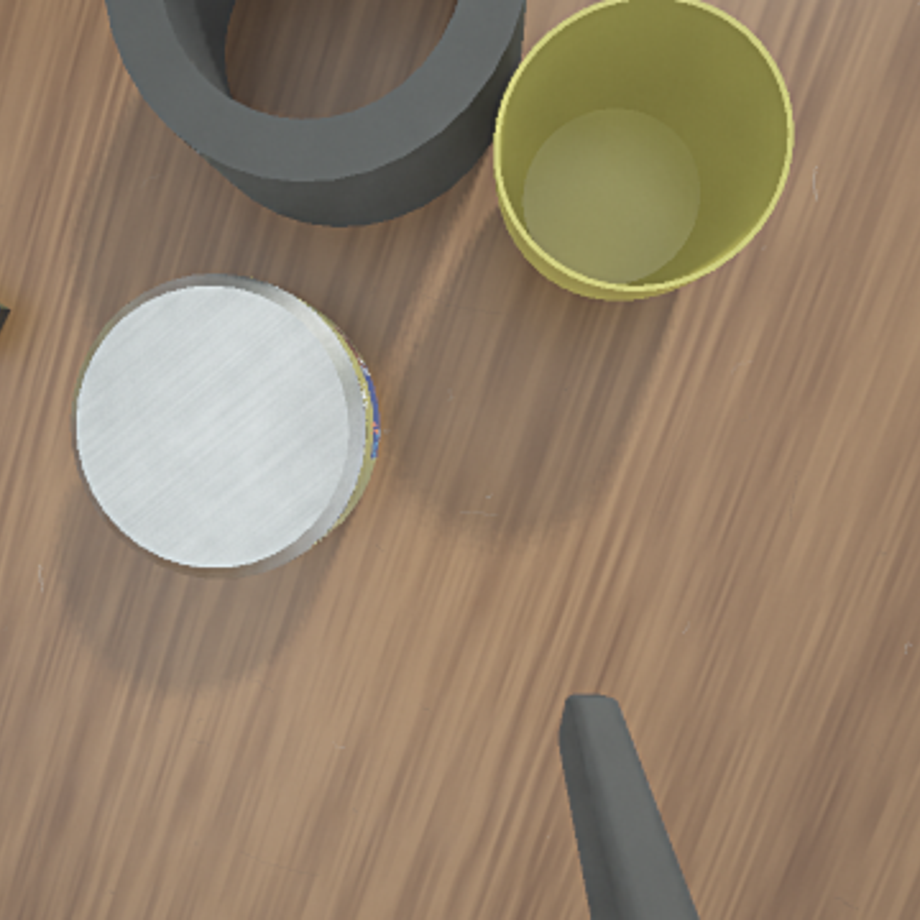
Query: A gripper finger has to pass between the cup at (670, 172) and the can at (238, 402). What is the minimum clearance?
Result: Approx. 5.3 cm.
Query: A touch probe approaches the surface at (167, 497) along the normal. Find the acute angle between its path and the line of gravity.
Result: Approx. 0 degrees.
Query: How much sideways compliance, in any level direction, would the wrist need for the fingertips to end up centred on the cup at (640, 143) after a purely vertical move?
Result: Approx. 12.3 cm.
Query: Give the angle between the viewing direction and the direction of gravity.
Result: Approx. 4 degrees.
